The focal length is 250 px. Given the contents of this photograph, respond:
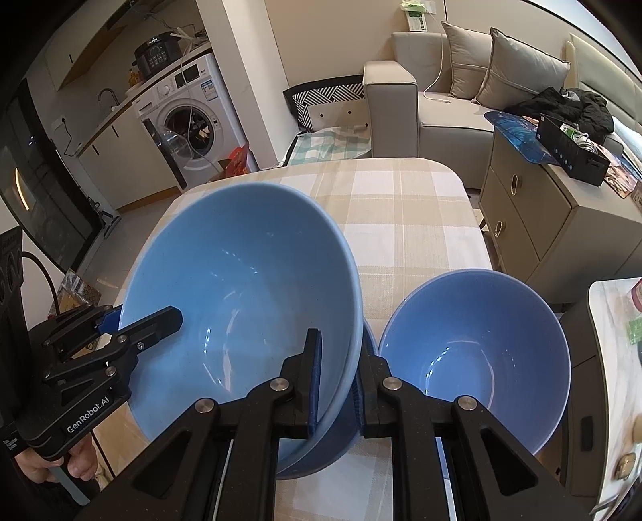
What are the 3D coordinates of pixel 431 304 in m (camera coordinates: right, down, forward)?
(0.083, 0.023, 0.195)

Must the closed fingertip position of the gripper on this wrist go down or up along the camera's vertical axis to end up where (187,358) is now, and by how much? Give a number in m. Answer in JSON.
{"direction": "down", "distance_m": 0.027}

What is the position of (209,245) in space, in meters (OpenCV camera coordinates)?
(-0.091, -0.024, 0.165)

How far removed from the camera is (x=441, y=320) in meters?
0.20

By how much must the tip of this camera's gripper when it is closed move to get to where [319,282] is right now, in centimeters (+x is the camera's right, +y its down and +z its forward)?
(-0.9, -3.3, 1.5)

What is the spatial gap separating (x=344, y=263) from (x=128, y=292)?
155 millimetres

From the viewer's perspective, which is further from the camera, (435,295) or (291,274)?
(435,295)

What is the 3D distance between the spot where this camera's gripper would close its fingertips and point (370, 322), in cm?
14.8

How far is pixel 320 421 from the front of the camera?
0.251 feet

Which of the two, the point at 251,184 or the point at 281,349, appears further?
the point at 281,349

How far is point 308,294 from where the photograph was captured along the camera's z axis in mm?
158

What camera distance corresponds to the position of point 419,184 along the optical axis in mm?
392

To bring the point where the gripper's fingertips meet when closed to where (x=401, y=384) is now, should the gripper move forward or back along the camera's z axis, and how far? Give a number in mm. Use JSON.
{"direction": "back", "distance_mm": 54}

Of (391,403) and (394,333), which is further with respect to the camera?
(394,333)

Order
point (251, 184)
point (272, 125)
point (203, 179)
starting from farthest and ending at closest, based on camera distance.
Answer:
point (203, 179)
point (272, 125)
point (251, 184)

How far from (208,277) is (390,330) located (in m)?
0.14

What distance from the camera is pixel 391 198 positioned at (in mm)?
380

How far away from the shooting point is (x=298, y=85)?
121.8cm

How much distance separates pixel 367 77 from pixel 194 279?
0.96m

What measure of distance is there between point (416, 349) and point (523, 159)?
0.57 m

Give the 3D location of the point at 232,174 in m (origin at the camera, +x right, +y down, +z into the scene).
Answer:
(-0.471, -0.482, 1.020)

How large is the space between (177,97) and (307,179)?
1.09 meters

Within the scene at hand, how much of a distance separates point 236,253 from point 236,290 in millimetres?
30

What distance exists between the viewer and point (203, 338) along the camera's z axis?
6.83 inches

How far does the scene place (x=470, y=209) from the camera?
0.34m

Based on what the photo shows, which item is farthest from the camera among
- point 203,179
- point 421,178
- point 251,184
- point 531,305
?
point 203,179

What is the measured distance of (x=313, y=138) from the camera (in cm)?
137.0
